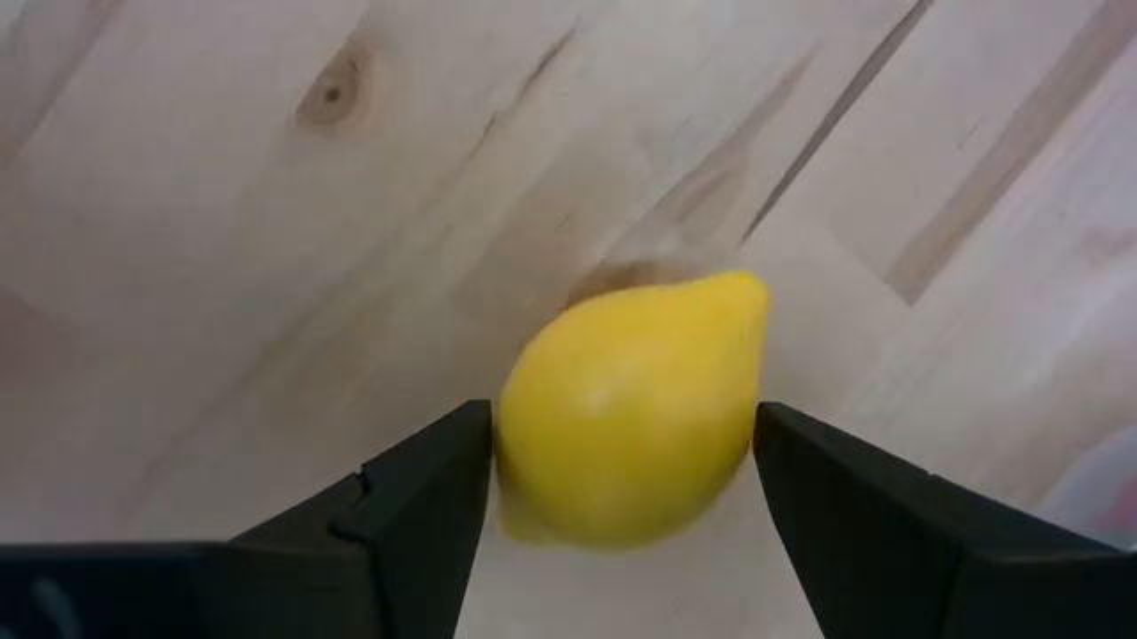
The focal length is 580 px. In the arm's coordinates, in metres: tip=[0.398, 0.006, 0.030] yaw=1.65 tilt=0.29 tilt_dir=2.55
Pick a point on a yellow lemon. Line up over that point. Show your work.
Yellow lemon: at (633, 400)
Spot straight below the gripper: (626, 425)
Offset right in the image ≈ -0.002 m
Offset up in the image ≈ 0.007 m
Image right, in the arm's axes = (cos(yaw), sin(yaw)) = (cos(1.65), sin(1.65)) = (-0.079, 0.997)
Image up, in the arm's axes = (-sin(yaw), cos(yaw)) = (-0.997, -0.079)
Move = offset right × image right + offset up × image up = -0.002 × (-0.079, 0.997) + 0.007 × (-0.997, -0.079) = (-0.007, -0.003) m
Target = tip + move = (0.398, 0.006) + (-0.007, -0.003) = (0.391, 0.003) m
Distance to move = √((-0.007)² + (-0.003)²) = 0.008 m
Lined up to begin with (within 0.02 m)? 0.008 < 0.02, so yes
